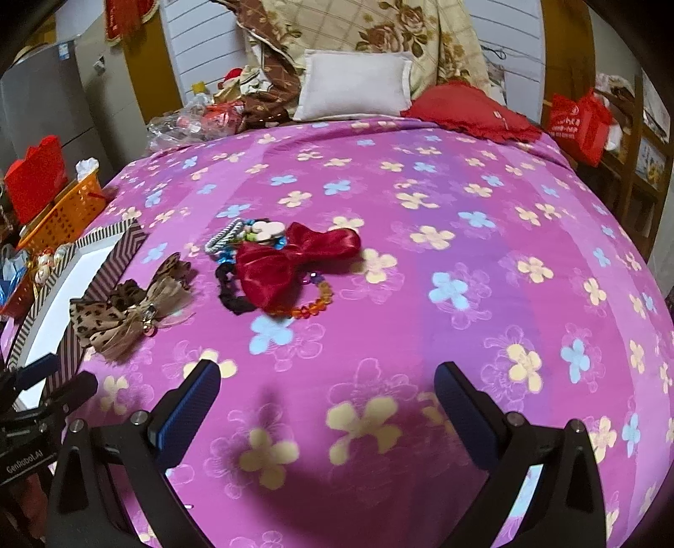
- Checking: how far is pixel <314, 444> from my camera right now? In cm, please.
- 13.3 centimeters
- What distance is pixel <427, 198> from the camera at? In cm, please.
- 28.6 centimeters
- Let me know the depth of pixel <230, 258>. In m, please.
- 0.246 meters
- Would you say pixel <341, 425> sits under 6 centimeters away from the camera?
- no
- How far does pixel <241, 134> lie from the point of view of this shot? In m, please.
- 0.652 meters
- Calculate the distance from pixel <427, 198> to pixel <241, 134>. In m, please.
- 0.636 meters
